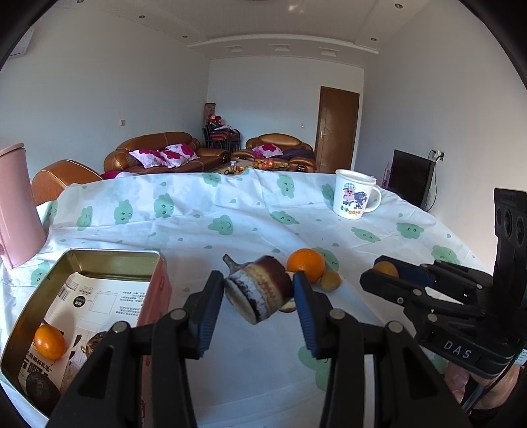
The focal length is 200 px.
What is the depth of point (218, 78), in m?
3.806
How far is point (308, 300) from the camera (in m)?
0.089
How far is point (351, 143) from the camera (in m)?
3.846
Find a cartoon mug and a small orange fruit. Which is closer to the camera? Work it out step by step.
Cartoon mug: pixel (354, 188), depth ≈ 39.1 cm
Small orange fruit: pixel (308, 260), depth ≈ 23.1 cm
Comparison: 23.1 < 39.1
Closer to the camera: small orange fruit
